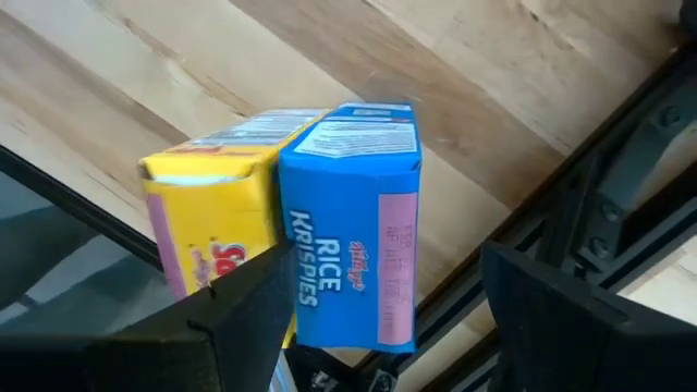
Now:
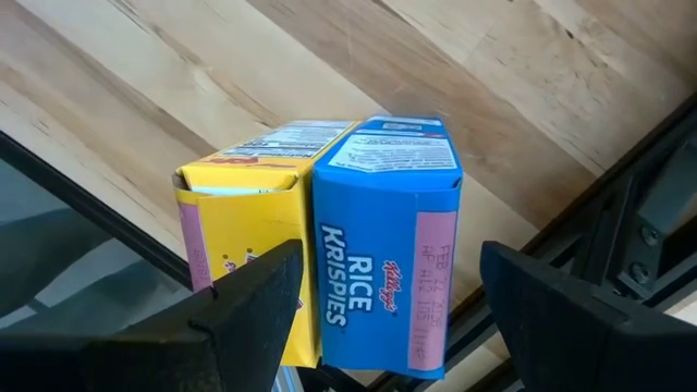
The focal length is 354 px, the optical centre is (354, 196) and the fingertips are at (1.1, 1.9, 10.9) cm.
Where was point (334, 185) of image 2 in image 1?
[300, 171]
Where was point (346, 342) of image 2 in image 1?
[319, 321]
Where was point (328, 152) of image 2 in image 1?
[295, 140]
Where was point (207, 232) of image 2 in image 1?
[172, 222]
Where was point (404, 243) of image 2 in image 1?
[368, 224]
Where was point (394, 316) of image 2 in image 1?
[363, 294]
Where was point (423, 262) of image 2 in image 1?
[387, 243]
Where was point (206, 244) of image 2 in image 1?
[172, 234]
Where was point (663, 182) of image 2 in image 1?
[624, 160]
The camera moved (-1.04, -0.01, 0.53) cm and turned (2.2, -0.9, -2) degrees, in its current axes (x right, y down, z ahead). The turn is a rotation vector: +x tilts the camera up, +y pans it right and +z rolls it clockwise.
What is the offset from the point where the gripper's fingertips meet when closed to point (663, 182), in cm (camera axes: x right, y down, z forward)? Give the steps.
Match in image 1: (624, 160)
Lens distortion: small
With the camera's turn undone = (624, 160) rotated by (-2.2, 0.9, 2) degrees = (633, 183)
Shift in x = 633 − 663 = -30 px
Pixels from centre = 633 − 354 = 279 px
Depth = (focal length × move right − pixels from centre × move ahead) ÷ shift = (354 × (-1.04) − 279 × 0.53) ÷ (-30) = (-368.16 − 147.87) ÷ (-30) = -516.03 ÷ (-30) = 17.2 cm
Right of the camera ≈ 15.3 cm
Down from the camera ≈ -0.7 cm
From the fingertips = (right, down, depth) − fingertips = (15.3, -0.7, 17.2) − (1.1, 1.9, 10.9) = (14.2, -2.6, 6.3) cm
Between the fingers? no
